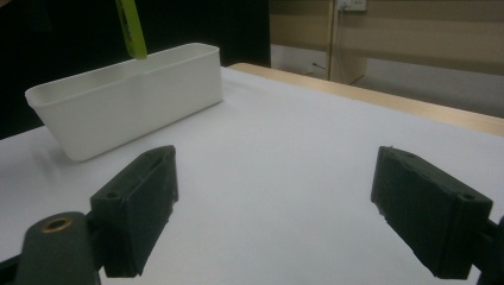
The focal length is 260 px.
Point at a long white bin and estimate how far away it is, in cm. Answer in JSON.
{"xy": [100, 107], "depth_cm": 34.3}
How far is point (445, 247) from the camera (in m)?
0.069
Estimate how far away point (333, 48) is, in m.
1.756
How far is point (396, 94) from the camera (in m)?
1.916
